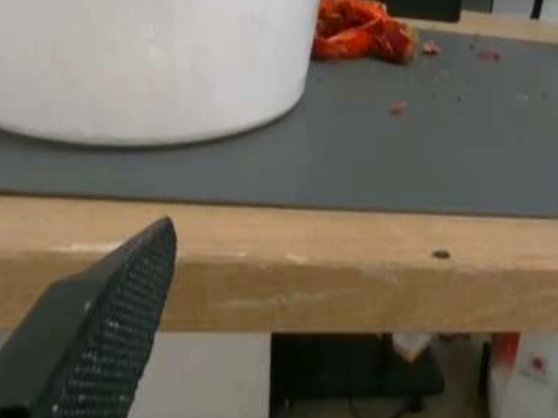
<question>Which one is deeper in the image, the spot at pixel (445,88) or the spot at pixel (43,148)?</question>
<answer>The spot at pixel (445,88).</answer>
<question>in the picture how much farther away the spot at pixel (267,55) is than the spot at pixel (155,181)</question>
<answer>3.2 cm.</answer>
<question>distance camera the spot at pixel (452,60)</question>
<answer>40.8 cm.</answer>
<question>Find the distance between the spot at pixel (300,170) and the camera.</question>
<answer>20.7 cm.</answer>
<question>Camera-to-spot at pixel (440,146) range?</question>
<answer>23.5 cm.</answer>
